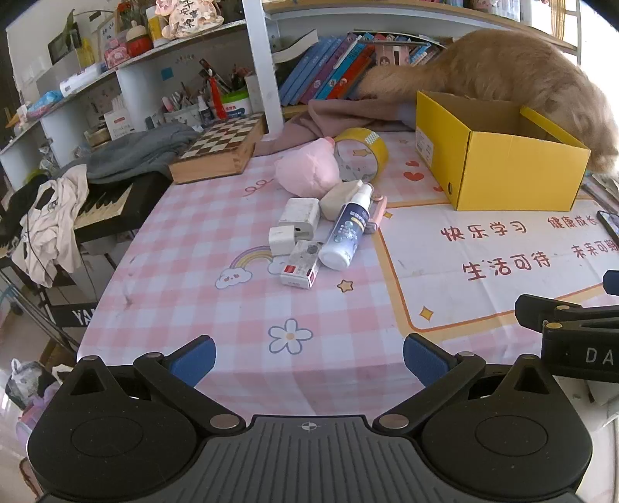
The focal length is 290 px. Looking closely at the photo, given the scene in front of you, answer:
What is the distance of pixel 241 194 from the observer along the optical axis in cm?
45.2

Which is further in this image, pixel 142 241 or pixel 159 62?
pixel 159 62

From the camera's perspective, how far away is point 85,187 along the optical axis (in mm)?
514

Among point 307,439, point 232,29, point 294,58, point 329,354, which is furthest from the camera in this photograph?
point 232,29

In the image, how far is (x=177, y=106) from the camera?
72.5cm

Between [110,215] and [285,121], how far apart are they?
18.52 inches

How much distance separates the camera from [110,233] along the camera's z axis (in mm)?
484

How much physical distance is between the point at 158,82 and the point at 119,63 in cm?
22.3

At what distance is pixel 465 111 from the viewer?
429 millimetres

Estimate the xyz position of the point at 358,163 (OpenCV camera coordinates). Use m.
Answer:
(0.069, -0.149, 0.394)

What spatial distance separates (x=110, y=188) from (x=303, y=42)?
566 millimetres

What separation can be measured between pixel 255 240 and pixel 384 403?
0.799 feet

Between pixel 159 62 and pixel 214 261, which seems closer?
pixel 214 261

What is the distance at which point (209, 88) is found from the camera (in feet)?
2.417

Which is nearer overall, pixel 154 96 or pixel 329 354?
pixel 329 354

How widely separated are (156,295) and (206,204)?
0.628ft

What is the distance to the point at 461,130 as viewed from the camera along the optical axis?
0.964ft

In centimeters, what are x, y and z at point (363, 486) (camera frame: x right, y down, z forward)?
(1.0, 4.0, 4.1)

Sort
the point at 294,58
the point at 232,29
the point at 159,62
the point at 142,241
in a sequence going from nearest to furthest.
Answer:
the point at 142,241 < the point at 294,58 < the point at 232,29 < the point at 159,62

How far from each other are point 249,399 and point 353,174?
1.089 ft

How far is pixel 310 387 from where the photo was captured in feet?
0.784

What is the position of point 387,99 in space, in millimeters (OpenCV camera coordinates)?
(163, -357, 525)

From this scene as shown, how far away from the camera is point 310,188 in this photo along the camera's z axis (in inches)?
14.63
